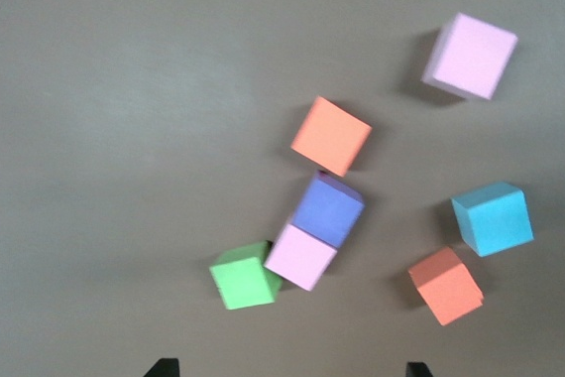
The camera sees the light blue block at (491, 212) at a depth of 413 millimeters.
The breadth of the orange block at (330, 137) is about 63 millimeters.
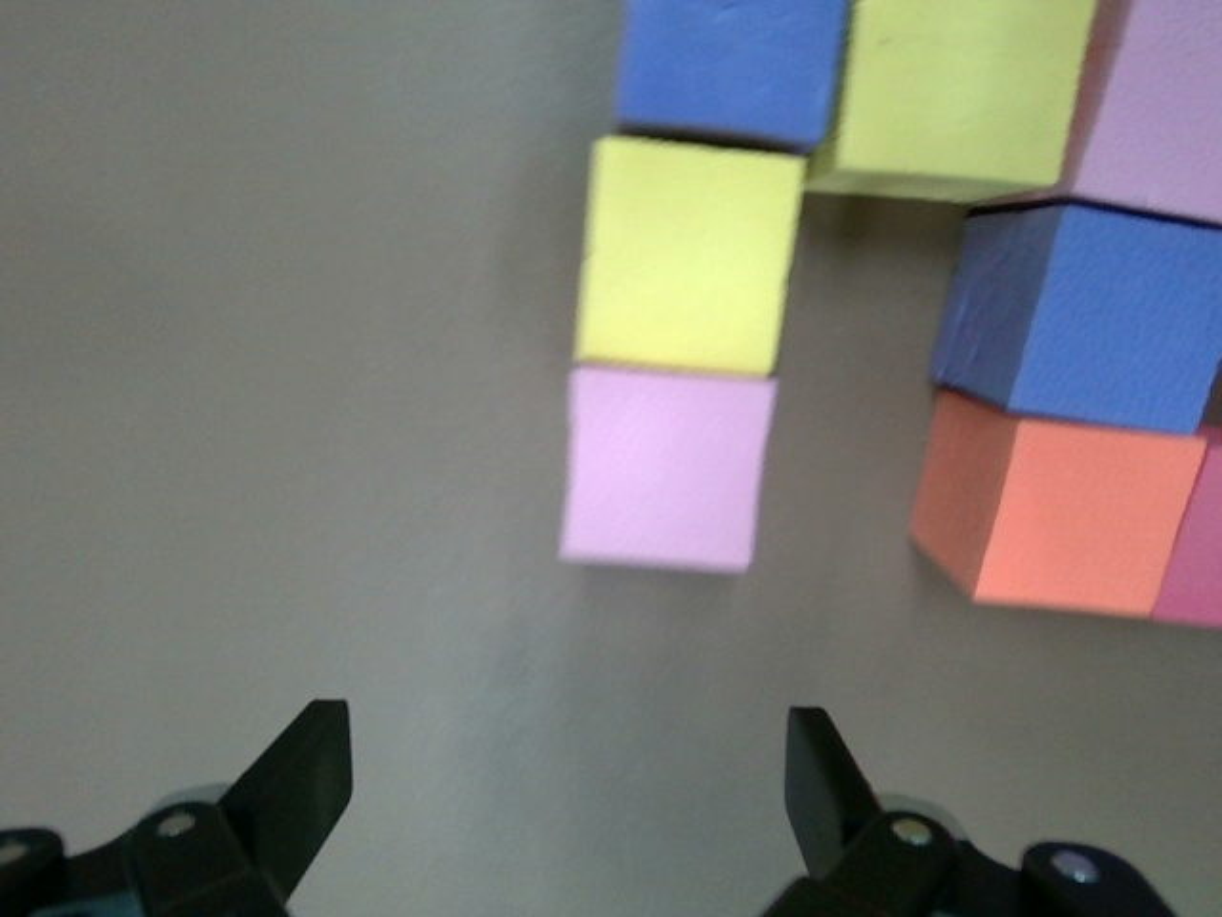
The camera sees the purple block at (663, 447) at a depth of 221 millimeters.
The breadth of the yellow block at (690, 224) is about 59 millimeters.
